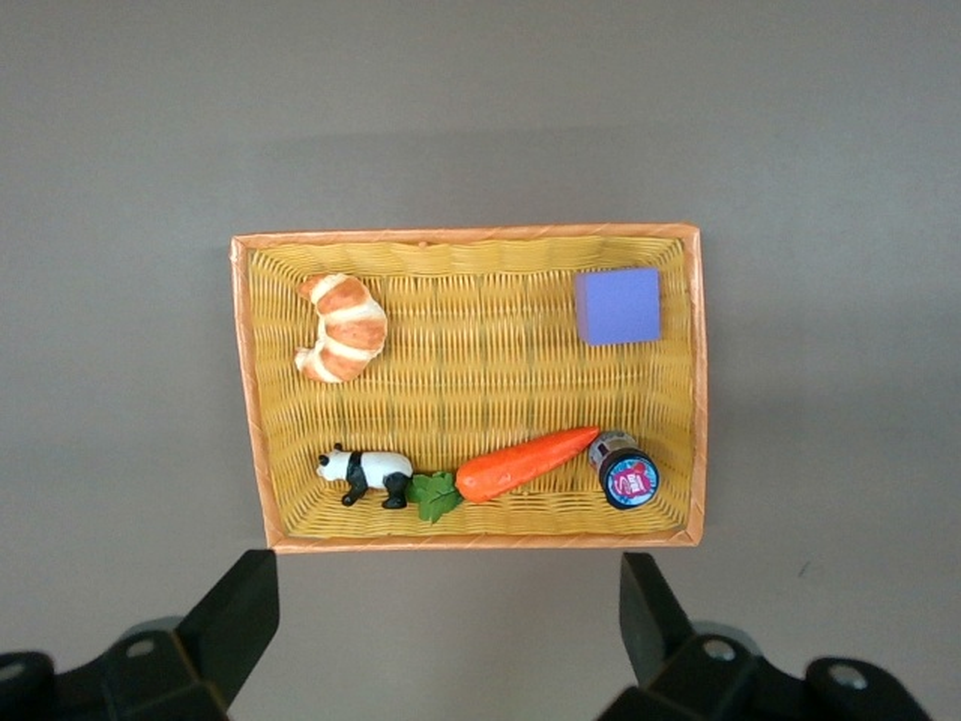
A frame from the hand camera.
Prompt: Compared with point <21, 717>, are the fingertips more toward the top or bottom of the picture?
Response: Top

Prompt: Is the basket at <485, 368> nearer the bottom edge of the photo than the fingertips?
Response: No

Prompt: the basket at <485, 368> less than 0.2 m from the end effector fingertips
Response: No

